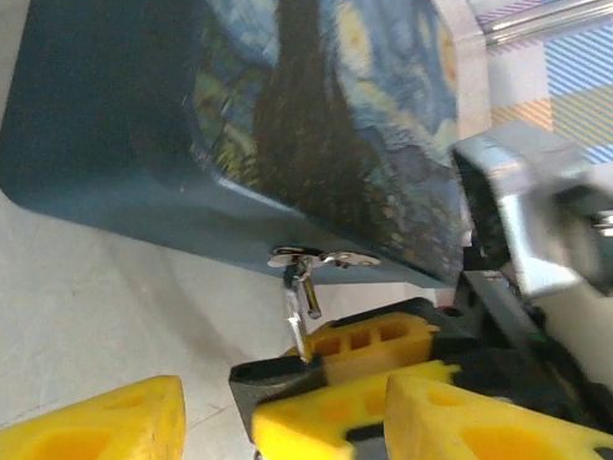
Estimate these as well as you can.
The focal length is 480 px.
Report the depth value at the spot at pixel column 338, row 44. In mm, please.
Answer:
around 134 mm
I want to know how far the spot at pixel column 424, row 47 is from the camera. In mm, please.
Answer:
around 200 mm
Give me the direct distance from the spot at pixel column 338, row 44 to the spot at pixel column 502, row 57. In mm, please.
Answer:
around 751 mm
